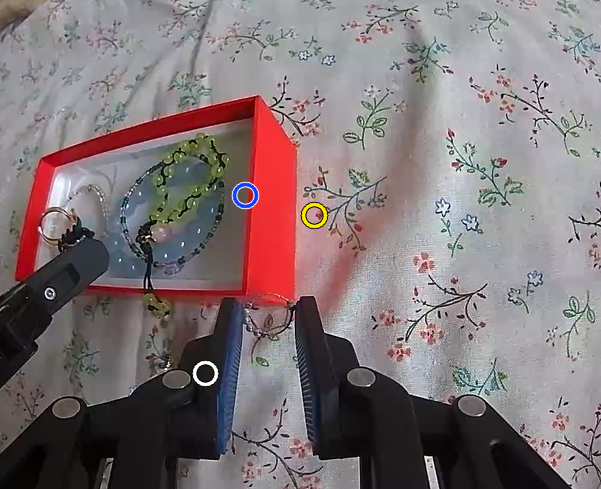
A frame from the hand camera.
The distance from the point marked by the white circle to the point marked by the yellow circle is 13cm.
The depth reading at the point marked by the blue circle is 17cm.
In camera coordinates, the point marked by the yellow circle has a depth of 20cm.
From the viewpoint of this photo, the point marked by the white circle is 8cm away.
